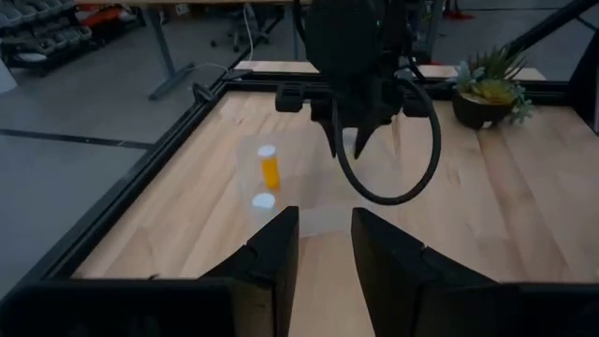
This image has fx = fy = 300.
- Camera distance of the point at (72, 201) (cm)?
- 169.8 cm
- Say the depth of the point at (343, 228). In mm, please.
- 393 mm
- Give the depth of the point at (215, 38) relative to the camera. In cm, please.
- 375.8 cm
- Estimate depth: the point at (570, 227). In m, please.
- 0.377 m
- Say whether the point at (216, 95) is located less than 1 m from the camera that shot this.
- Yes
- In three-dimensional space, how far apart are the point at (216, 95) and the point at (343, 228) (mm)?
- 450 mm
